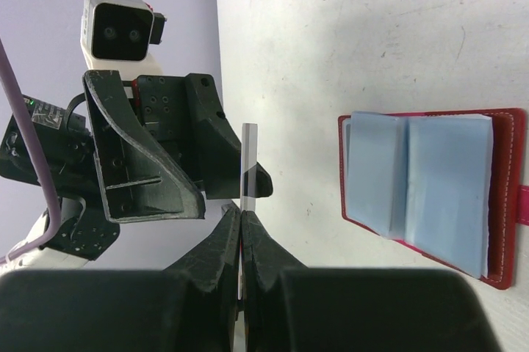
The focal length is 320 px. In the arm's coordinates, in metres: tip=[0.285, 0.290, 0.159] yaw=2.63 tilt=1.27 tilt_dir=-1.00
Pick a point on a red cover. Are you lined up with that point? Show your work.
Red cover: at (507, 117)
Where the gripper would land if lowered straight down: (457, 175)
Error right in the image ≈ 0.011 m
Error up in the image ≈ 0.037 m
Image right, in the arm's axes = (cos(yaw), sin(yaw)) = (cos(2.63), sin(2.63)) = (-0.872, 0.490)
Image up, in the arm's axes = (-sin(yaw), cos(yaw)) = (-0.490, -0.872)
Move = error right × image right + error up × image up = 0.011 × (-0.872, 0.490) + 0.037 × (-0.490, -0.872) = (-0.028, -0.027) m
New position = tip + move = (0.285, 0.290) + (-0.028, -0.027) = (0.257, 0.263) m
Length of the move = √((-0.028)² + (-0.027)²) = 0.039 m
Lined up (within 0.02 m)? 0.039 ≥ 0.02, so no
